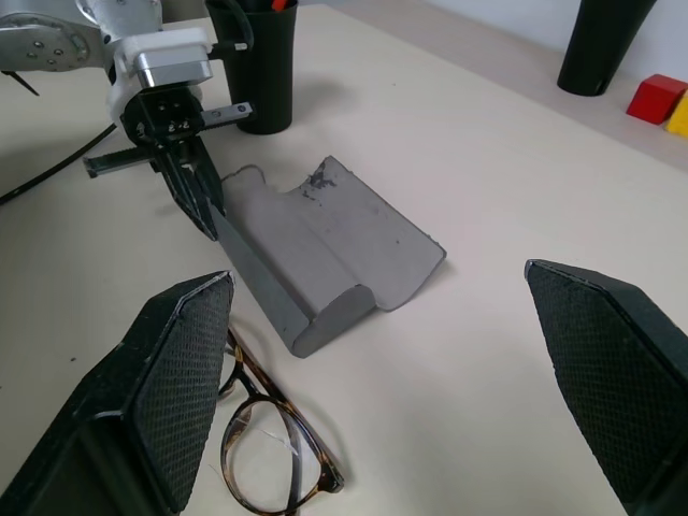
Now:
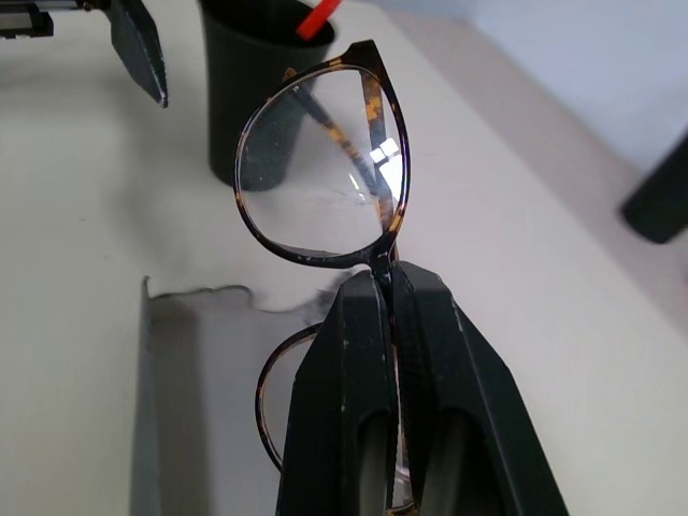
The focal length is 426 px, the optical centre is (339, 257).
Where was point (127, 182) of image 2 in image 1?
hidden
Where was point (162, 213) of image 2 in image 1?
[216, 156]
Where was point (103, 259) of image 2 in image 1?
hidden
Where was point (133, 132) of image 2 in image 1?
hidden
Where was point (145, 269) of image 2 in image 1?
hidden
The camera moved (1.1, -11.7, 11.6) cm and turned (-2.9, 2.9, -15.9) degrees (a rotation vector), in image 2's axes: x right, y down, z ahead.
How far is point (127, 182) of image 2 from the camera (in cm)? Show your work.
Match in image 1: hidden, so can't triangulate
Depth by eye: about 28.0 cm
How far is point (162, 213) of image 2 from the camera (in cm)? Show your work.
Match in image 1: (216, 156)
Lens distortion: small
With the camera's turn undone = (216, 156) rotated by (2.9, -2.9, 15.9) degrees = (227, 98)
Disparity in y = 98 - 213 = -115 px
Pixels from centre = 98 - 257 = -159 px
Depth = (focal length * move down - pixels from centre * move ahead) / disparity = (426 * (-11.7) - (-159) * 11.6) / (-115) = (-4984.2 - (-1844.4)) / (-115) = -3139.8 / (-115) = 27.3 cm
